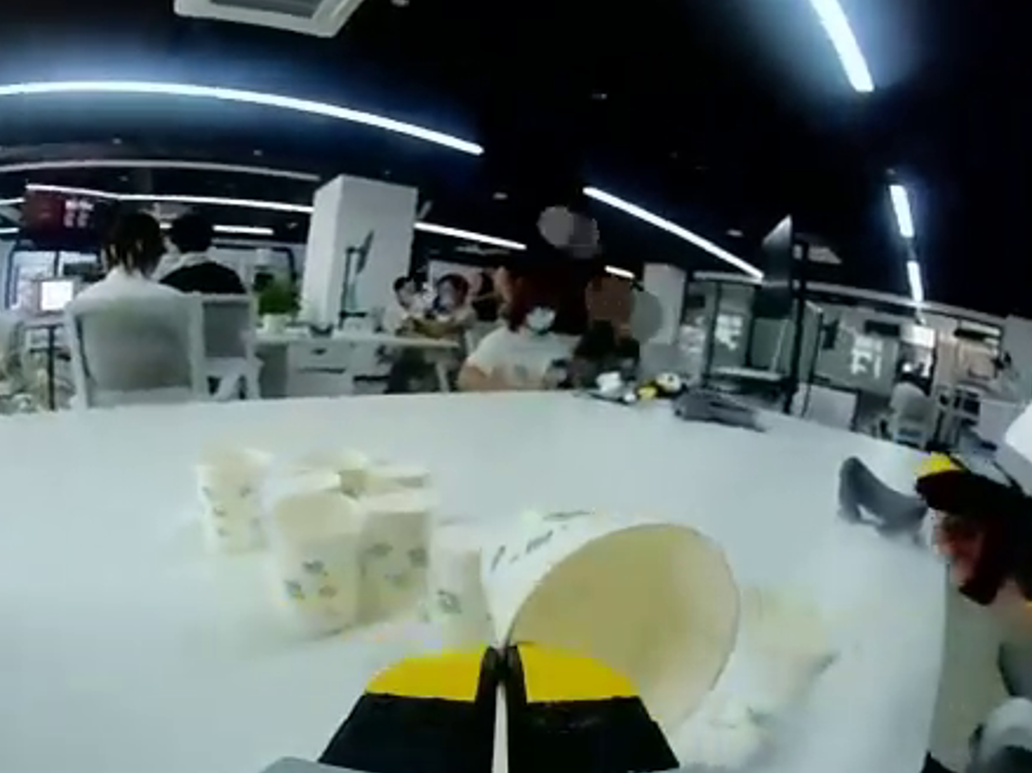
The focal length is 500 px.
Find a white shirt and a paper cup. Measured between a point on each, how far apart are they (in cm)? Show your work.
White shirt: pixel (520, 353), depth ≈ 192.1 cm
Paper cup: pixel (316, 525), depth ≈ 29.7 cm
Difference across the image ≈ 36.2 cm
Depth difference = 192.1 - 29.7 = 162.4 cm
Total distance = sqrt(difference across the image^2 + depth difference^2) = sqrt(36.2^2 + 162.4^2) = 166.4 cm
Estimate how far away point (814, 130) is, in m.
2.504
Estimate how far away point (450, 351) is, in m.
3.359
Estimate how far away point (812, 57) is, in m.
1.766
